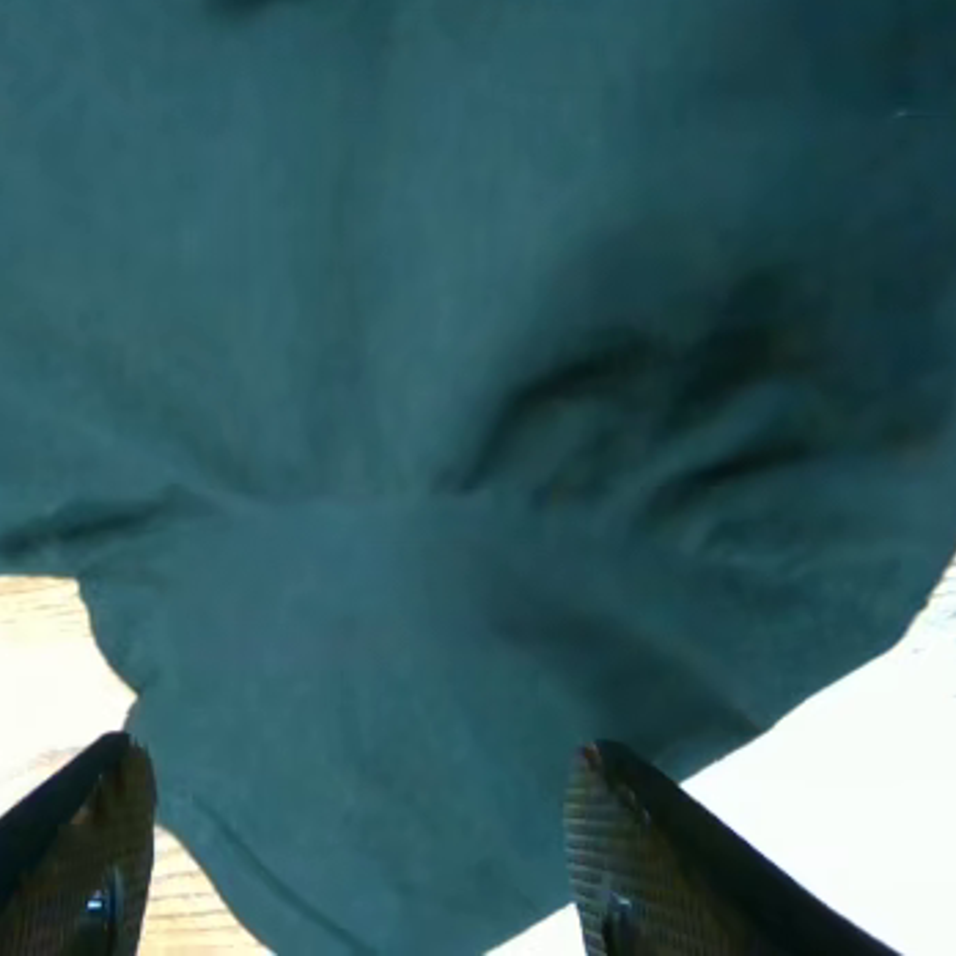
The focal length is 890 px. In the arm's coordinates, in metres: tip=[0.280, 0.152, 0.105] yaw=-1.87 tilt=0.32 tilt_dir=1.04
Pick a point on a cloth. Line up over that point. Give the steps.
Cloth: at (394, 685)
Spot straight below the gripper: (518, 444)
Gap right in the image ≈ -0.027 m
Gap up in the image ≈ -0.068 m
Image right, in the arm's axes = (cos(yaw), sin(yaw)) = (cos(-1.87), sin(-1.87)) = (-0.295, -0.956)
Image up, in the arm's axes = (-sin(yaw), cos(yaw)) = (0.956, -0.295)
Move = gap right * image right + gap up * image up = -0.027 * (-0.295, -0.956) + (-0.068) * (0.956, -0.295) = (-0.057, 0.046) m
Goal = tip + move = (0.280, 0.152) + (-0.057, 0.046) = (0.223, 0.198) m
Length of the move = sqrt((-0.057)^2 + 0.046^2) = 0.073 m
Lined up already (within 0.02 m)? 0.073 >= 0.02, so no
